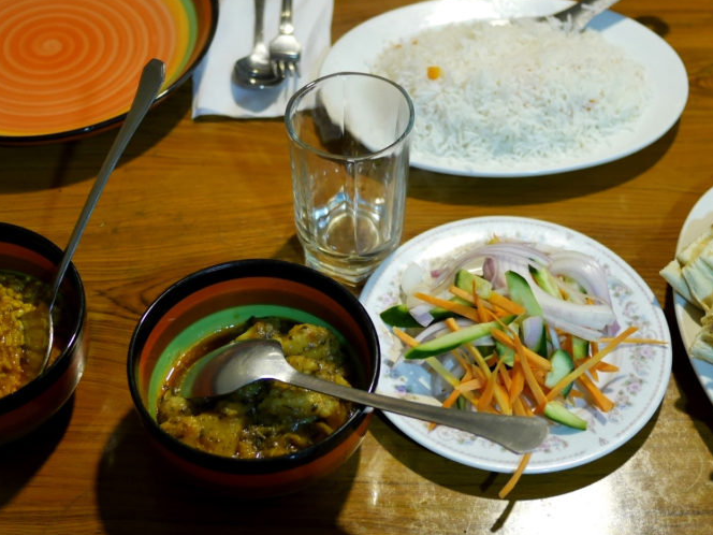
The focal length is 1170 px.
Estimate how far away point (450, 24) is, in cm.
88.6
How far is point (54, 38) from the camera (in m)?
0.852
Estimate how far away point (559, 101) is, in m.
0.806
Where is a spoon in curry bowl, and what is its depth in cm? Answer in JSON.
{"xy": [279, 370], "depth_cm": 59.9}
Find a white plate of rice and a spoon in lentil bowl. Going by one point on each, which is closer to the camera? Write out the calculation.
White plate of rice: pixel (518, 86), depth ≈ 81.3 cm
Spoon in lentil bowl: pixel (126, 132), depth ≈ 68.5 cm
Compare the depths: 68.5 < 81.3
Closer: spoon in lentil bowl
